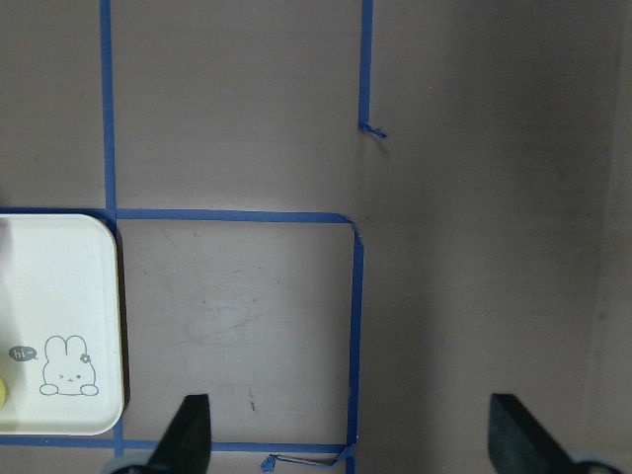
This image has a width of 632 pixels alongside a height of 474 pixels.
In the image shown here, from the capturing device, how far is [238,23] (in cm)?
41.9

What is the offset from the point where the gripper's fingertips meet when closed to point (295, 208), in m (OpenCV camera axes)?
(-0.034, -0.086, 0.281)

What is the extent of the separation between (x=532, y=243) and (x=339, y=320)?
0.20m

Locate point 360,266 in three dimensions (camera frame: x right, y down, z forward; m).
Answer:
(0.042, 0.027, 0.449)

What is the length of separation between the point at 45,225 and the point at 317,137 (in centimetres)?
27.5

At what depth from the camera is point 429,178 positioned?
1.436ft

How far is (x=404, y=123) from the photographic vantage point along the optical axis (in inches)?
16.97

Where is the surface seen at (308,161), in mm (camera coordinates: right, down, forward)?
(-9, -74, 435)

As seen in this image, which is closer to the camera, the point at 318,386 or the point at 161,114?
the point at 161,114

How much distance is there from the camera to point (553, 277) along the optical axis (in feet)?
1.48

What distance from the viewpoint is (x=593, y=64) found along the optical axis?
42.5 centimetres

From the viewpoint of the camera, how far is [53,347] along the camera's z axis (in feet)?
1.50

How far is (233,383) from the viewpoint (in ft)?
1.52

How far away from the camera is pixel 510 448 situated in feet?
0.43

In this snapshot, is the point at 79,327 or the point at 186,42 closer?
the point at 186,42

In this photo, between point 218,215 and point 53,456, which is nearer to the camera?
point 218,215

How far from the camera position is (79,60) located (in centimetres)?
42.3

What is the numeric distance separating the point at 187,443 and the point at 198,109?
0.36 meters

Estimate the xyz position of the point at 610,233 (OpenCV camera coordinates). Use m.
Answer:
(0.285, -0.005, 0.445)

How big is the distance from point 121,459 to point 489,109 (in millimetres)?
508

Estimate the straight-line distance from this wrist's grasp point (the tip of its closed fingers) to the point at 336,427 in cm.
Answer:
33.9

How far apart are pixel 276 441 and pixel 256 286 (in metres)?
0.17

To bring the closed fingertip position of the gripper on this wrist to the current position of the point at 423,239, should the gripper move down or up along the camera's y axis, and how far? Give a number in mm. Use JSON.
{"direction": "up", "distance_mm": 57}

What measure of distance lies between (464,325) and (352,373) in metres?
0.12

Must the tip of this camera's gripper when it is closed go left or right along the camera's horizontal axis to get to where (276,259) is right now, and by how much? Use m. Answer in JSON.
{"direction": "left", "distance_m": 0.054}
